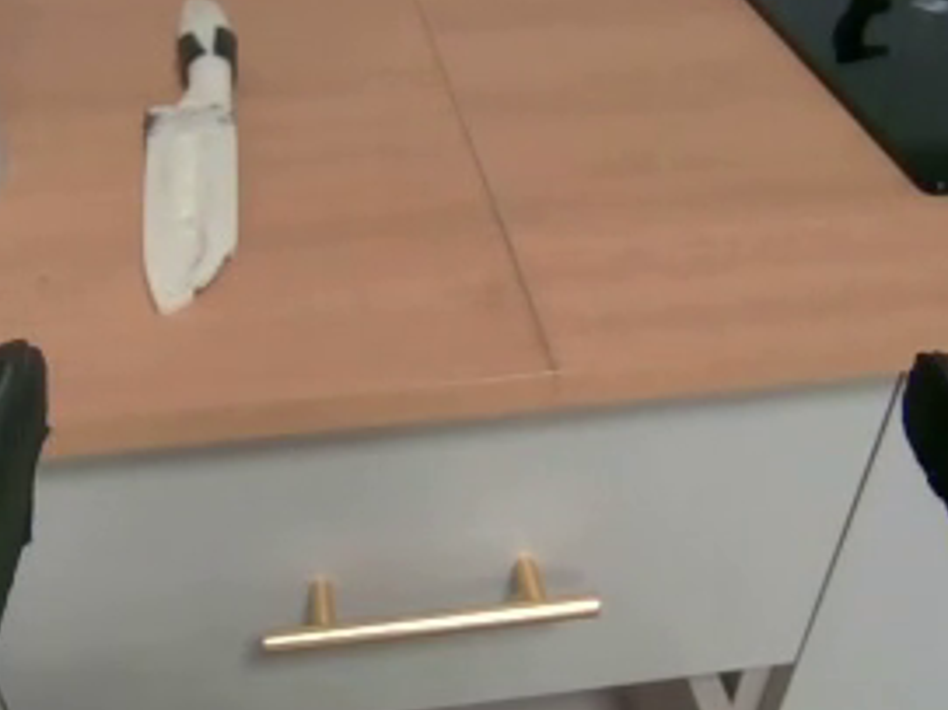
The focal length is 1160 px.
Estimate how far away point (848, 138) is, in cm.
45.9
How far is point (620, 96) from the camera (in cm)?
49.0
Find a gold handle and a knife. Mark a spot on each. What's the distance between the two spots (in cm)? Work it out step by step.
Gold handle: at (533, 606), depth ≈ 42.6 cm
Knife: at (190, 127), depth ≈ 45.6 cm
Difference in the image plane ≈ 22.6 cm
Depth difference = 45.6 - 42.6 = 3.0 cm
Total distance = sqrt(difference in the image plane^2 + depth difference^2) = sqrt(22.6^2 + 3.0^2) = 22.8 cm
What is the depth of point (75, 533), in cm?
39.3
